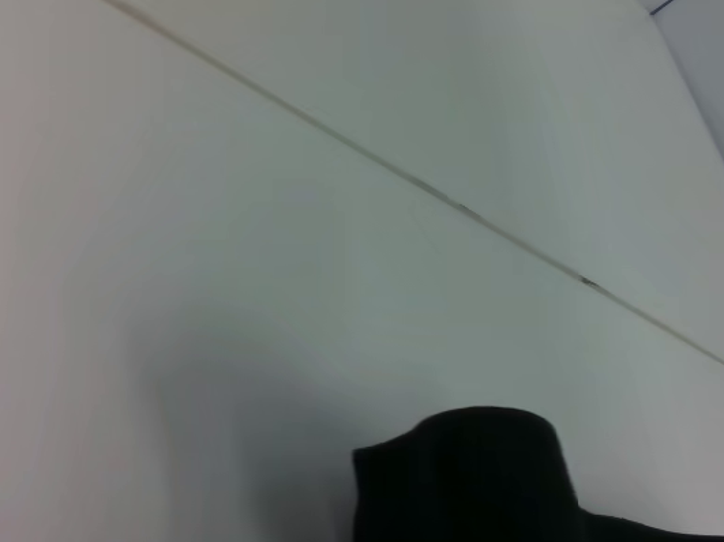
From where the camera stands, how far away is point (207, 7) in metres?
0.299

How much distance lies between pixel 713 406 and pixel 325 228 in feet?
1.003

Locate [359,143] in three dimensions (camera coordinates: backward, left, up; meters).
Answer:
(-0.332, 0.001, 0.051)

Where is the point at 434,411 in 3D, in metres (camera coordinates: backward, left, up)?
(-0.279, -0.024, -0.047)

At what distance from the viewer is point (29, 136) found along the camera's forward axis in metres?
0.209

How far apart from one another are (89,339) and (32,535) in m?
0.047

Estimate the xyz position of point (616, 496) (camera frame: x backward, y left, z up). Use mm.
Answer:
(-344, -104, -93)

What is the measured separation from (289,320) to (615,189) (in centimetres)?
35.8

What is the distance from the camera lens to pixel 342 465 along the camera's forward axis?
0.233 m

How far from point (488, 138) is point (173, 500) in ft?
0.967

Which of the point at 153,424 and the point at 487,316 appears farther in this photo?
the point at 487,316

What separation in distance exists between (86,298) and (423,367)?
0.128 metres

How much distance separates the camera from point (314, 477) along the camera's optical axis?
0.223 metres

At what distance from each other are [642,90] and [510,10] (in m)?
0.226

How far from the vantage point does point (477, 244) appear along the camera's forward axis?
0.365m

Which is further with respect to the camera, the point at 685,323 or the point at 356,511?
the point at 685,323

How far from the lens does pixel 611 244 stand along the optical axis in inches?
19.34

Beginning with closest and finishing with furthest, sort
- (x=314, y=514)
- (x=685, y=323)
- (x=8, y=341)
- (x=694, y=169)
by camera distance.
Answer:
(x=8, y=341)
(x=314, y=514)
(x=685, y=323)
(x=694, y=169)

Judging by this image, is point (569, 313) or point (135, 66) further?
point (569, 313)

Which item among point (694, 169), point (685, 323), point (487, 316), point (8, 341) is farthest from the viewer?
point (694, 169)

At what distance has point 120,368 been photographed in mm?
194

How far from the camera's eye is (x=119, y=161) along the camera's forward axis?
0.748 ft

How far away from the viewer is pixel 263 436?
21.6 centimetres
